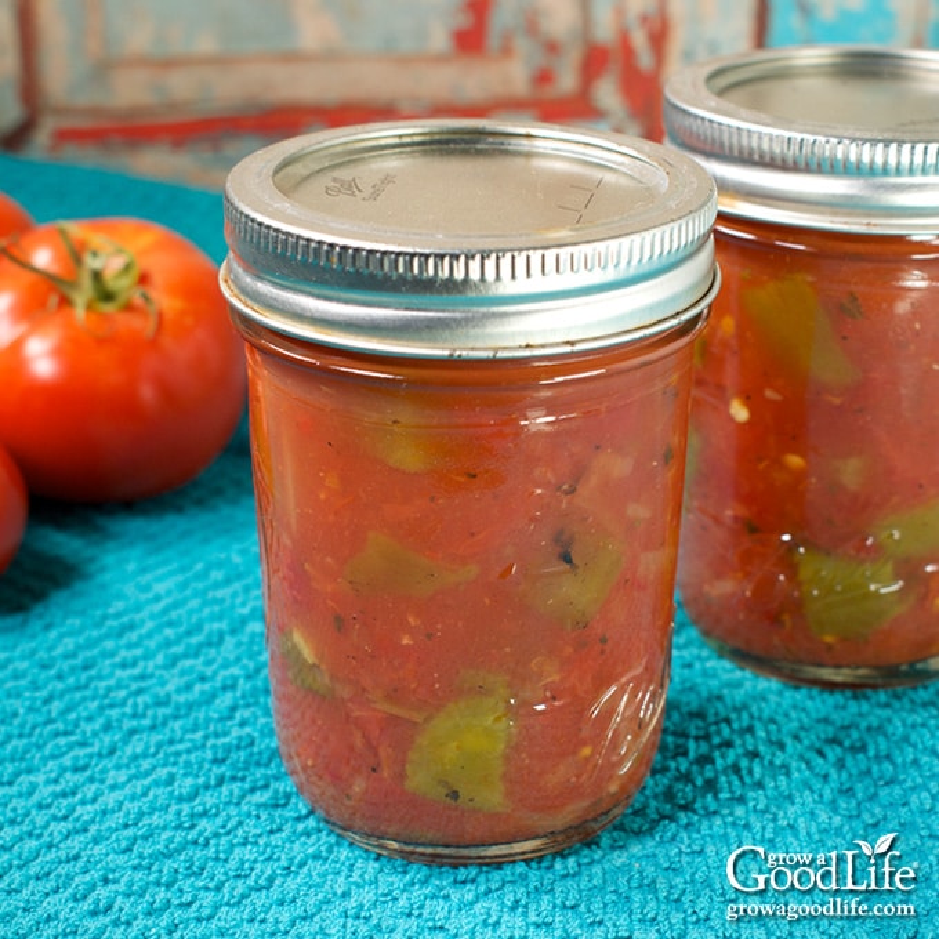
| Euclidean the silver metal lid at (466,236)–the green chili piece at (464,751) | 8.2 cm. |
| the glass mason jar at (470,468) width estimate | 6.4 cm. |
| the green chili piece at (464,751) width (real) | 1.5 cm. |
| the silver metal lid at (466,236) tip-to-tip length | 6.9 cm. |
